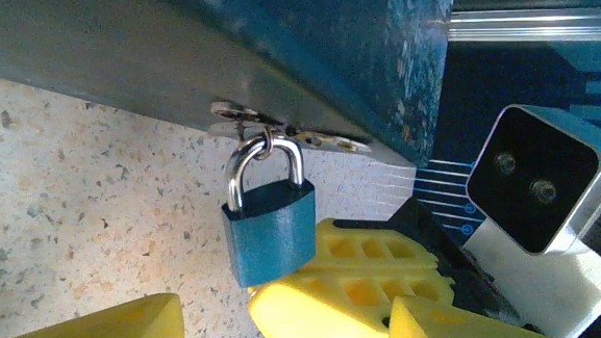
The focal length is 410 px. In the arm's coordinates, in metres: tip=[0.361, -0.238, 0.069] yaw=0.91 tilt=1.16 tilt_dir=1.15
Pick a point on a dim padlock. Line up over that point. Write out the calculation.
Dim padlock: pixel (270, 222)
Spot straight below the gripper: (105, 264)
Gap right in the picture ≈ 0.010 m
Gap up in the picture ≈ 0.018 m
Picture right, in the arm's axes = (cos(yaw), sin(yaw)) = (cos(0.91), sin(0.91)) = (0.614, 0.790)
Picture up, in the arm's axes = (-sin(yaw), cos(yaw)) = (-0.790, 0.614)
Move = gap right × picture right + gap up × picture up = 0.010 × (0.614, 0.790) + 0.018 × (-0.790, 0.614) = (-0.008, 0.019) m
New position = tip + move = (0.361, -0.238) + (-0.008, 0.019) = (0.353, -0.219) m
Length of the move = √((-0.008)² + 0.019²) = 0.021 m
Lined up to begin with (within 0.02 m)? 0.021 ≥ 0.02, so no
